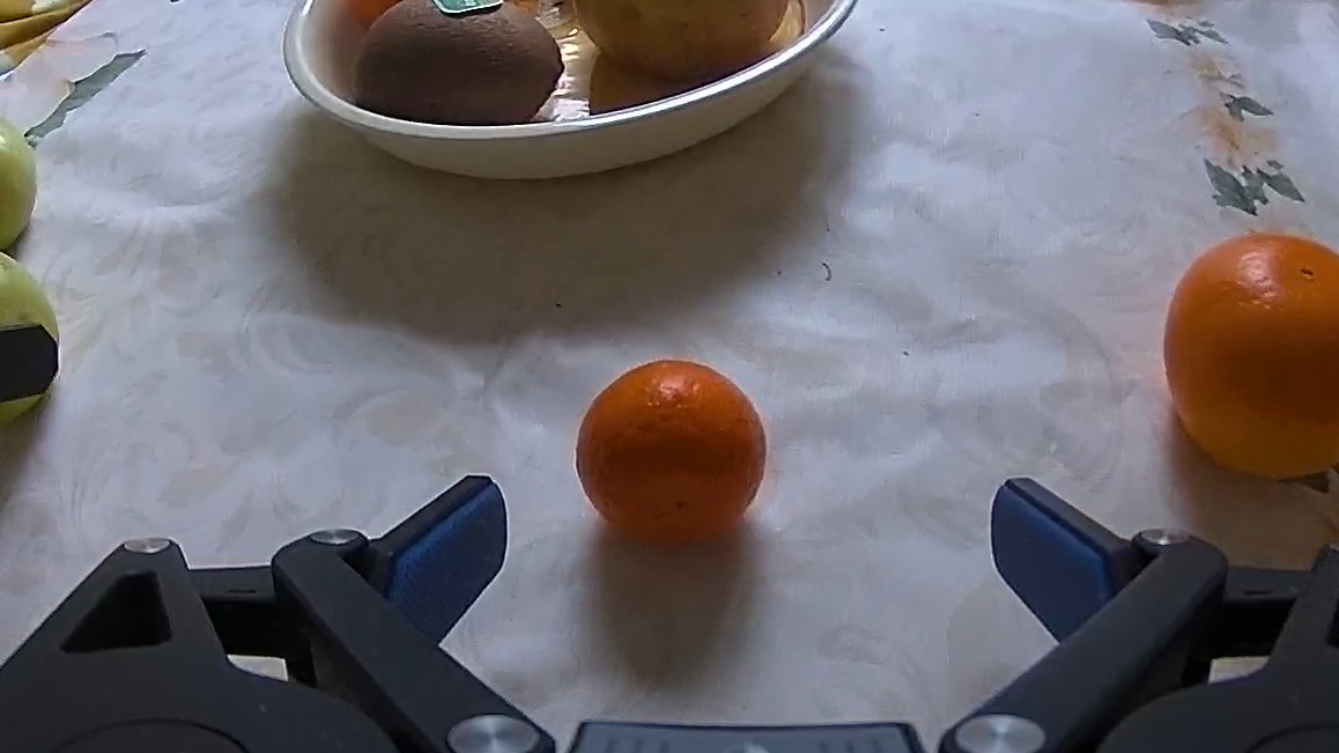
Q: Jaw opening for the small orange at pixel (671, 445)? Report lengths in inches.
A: 1.4 inches.
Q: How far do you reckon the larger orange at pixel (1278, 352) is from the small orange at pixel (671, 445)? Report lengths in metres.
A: 0.125 metres.
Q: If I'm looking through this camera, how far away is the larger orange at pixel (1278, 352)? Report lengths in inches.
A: 6.0 inches.
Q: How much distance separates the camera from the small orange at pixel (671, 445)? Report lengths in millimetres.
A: 156 millimetres.
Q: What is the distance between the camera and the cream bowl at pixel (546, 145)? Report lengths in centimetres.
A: 21.2 centimetres.
